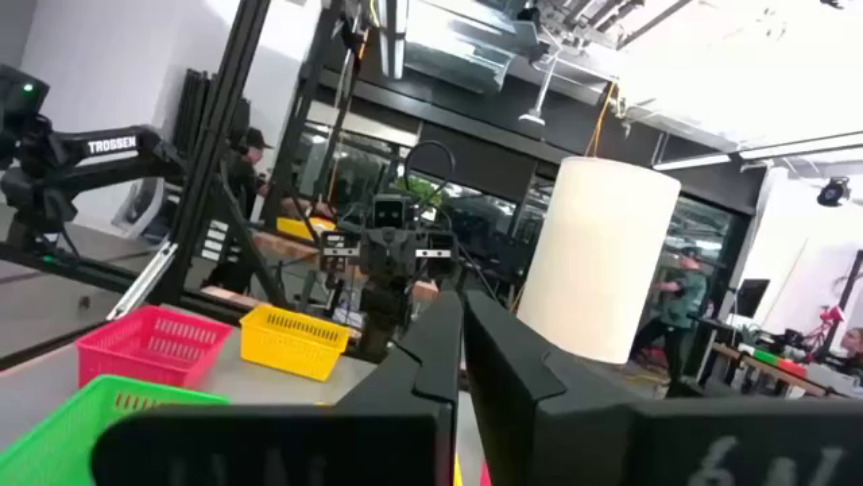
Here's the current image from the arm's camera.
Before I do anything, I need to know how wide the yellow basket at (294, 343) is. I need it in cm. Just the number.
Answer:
14
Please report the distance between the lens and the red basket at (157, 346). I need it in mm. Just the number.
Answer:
551
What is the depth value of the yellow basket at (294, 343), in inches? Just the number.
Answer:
24
